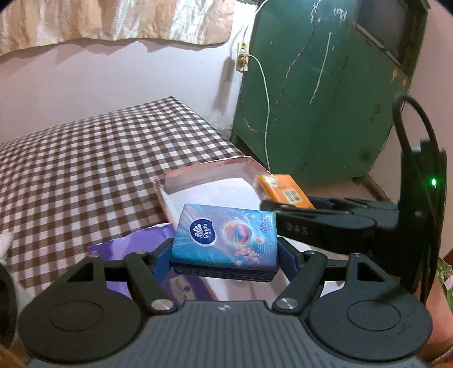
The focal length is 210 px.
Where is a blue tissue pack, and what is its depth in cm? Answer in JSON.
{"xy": [217, 242], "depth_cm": 13.3}
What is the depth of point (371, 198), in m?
1.254
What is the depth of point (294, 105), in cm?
80.0
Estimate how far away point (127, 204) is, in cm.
30.2
